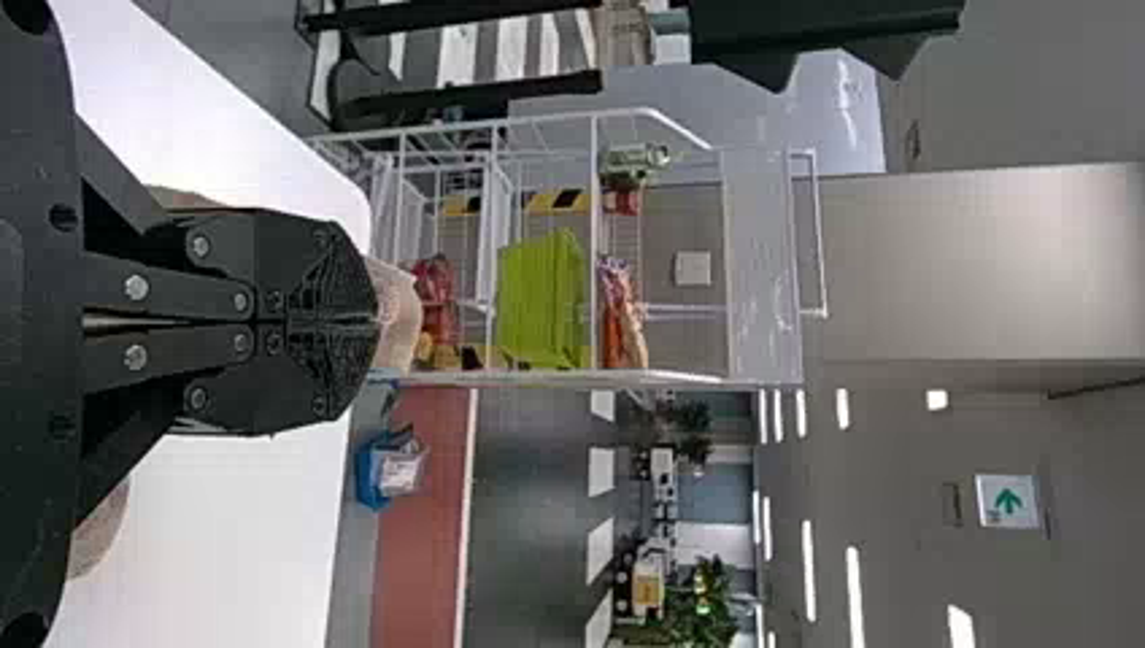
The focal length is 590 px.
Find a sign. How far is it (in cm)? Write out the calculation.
Location: (1008, 508)
Edge pixels: (1008, 476), (1008, 527)
Span in the image = 527 − 476 = 51 px
Real span ≈ 22.3 cm
Distance from the camera = focal length × real span / span in the image = 590 × 22.3 / 51 = 258.0 cm
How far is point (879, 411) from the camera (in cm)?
497.2
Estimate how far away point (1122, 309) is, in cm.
183.6
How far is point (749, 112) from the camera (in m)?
2.326
